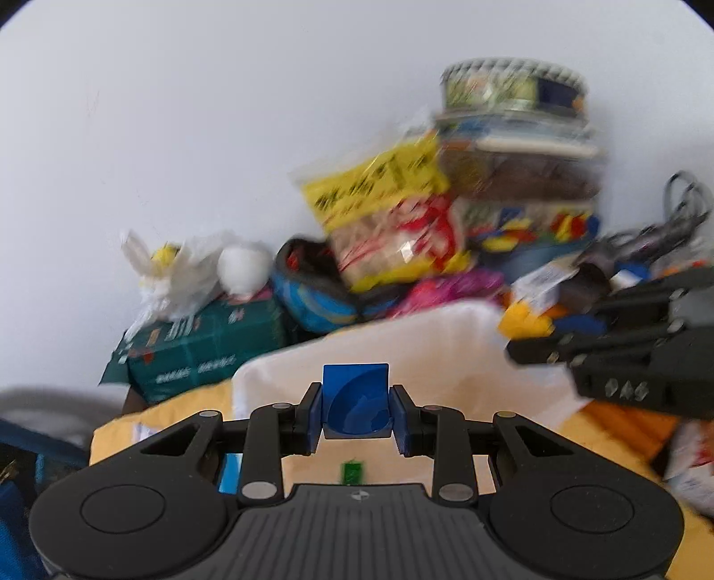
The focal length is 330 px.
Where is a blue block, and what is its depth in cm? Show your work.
Location: (356, 399)
Edges: (355, 364), (357, 438)
Size in pixels = √((357 - 355)² + (438 - 364)²) = 74 px
Real size ≈ 3.3 cm
Distance = focal length · real size / size in pixels = 330 · 3.3 / 74 = 14.7 cm
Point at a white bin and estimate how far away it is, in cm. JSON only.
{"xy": [446, 348], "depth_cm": 36.5}
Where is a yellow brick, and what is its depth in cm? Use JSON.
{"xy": [525, 322], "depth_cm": 18.1}
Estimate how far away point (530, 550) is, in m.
0.040
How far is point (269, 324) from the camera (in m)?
0.483
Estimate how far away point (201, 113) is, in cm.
46.0
